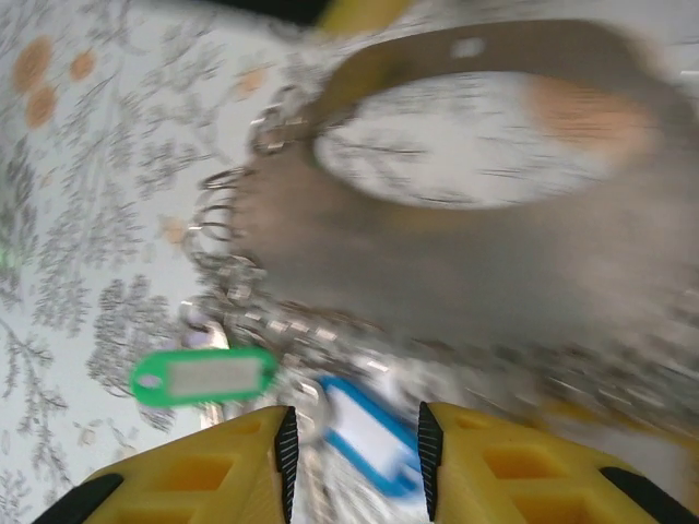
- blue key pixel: (366,431)
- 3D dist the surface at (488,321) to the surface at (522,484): 3 in
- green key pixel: (202,377)
